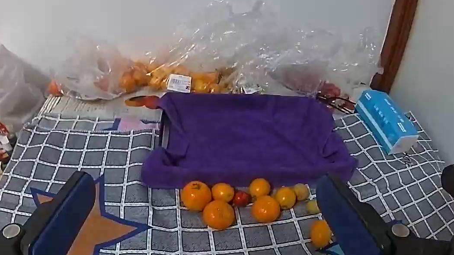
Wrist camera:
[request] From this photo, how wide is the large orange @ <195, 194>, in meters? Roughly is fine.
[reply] About 0.04 m.
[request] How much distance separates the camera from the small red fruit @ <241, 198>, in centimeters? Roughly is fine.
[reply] About 36 cm.
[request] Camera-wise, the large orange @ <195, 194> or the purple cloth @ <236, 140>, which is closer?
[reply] The large orange.
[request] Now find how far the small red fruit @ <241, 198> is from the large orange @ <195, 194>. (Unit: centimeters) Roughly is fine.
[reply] About 7 cm.
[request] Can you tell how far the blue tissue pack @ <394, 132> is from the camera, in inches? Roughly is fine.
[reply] About 17 in.
